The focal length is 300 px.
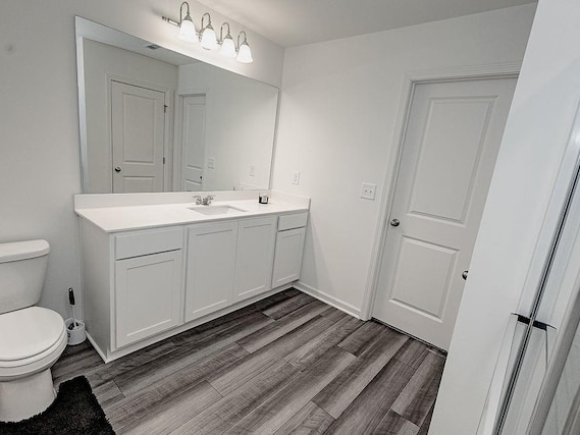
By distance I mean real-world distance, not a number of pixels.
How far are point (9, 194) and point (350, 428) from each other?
2267 mm

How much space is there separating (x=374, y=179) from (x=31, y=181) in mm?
2329

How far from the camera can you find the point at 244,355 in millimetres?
2083

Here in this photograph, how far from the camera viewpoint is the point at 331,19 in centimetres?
225

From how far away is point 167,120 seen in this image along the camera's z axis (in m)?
2.31

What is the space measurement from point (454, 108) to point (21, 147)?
8.97 ft

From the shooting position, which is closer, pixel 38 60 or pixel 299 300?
pixel 38 60

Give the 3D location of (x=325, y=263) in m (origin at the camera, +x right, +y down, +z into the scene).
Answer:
(0.34, 0.44, 2.94)

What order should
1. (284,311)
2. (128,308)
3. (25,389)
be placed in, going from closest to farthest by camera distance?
1. (25,389)
2. (128,308)
3. (284,311)

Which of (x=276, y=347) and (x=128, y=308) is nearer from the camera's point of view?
(x=128, y=308)

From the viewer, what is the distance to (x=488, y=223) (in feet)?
3.33

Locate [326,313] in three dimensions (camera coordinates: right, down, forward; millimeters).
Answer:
(331, 867, 2763)

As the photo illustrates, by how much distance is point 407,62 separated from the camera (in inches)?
89.6

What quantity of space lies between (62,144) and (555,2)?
2.35 metres

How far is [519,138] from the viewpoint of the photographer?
0.95 meters

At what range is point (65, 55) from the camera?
1.75 m

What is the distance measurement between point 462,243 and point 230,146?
6.82 feet

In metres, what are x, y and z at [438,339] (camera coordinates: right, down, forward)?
(1.16, 0.95, 2.39)

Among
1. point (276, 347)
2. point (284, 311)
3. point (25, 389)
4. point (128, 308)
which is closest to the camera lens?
point (25, 389)

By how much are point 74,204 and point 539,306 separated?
7.69 ft

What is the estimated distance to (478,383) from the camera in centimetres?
106

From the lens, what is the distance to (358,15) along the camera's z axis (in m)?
2.15

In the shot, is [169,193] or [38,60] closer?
[38,60]
